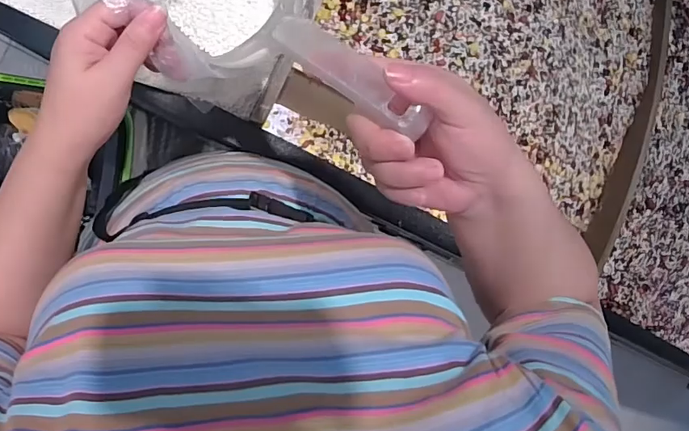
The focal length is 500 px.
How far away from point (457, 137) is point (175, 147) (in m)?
1.102

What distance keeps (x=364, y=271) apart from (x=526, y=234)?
120 millimetres

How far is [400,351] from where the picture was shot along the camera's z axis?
0.839 feet

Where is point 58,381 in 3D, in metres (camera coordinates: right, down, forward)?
(-0.129, 0.086, 0.202)

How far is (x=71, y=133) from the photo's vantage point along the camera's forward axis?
25.7 centimetres

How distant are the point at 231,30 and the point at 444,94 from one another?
184mm

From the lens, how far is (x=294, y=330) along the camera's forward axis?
25.1cm

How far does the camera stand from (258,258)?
0.920ft

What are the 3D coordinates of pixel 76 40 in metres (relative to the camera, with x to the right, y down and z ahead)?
(-0.154, -0.101, 0.245)

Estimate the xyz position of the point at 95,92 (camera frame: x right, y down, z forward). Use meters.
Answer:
(-0.142, -0.070, 0.255)

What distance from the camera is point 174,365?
0.720ft

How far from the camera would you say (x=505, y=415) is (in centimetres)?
22.8

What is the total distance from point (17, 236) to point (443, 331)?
27.3 cm

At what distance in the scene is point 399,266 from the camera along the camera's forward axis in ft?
0.991

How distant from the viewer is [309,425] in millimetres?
205

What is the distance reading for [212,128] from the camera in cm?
51.5
